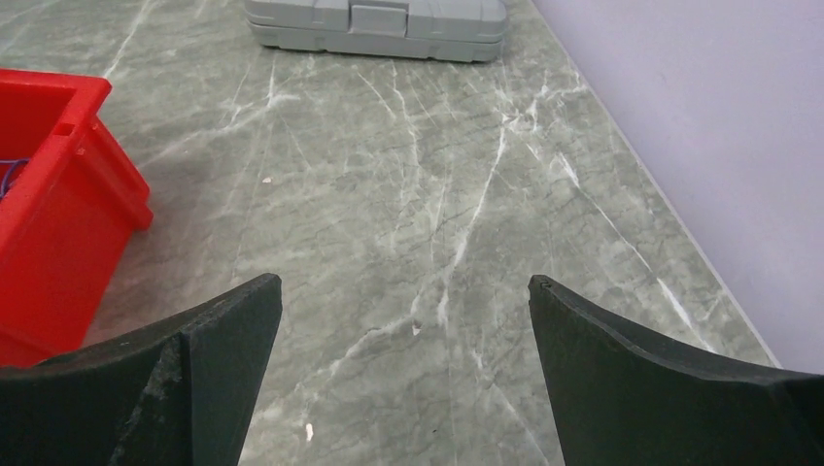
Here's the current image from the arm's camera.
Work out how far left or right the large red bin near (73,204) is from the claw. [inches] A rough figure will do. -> 6 inches left.
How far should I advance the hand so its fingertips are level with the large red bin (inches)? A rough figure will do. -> Around 2 inches forward.
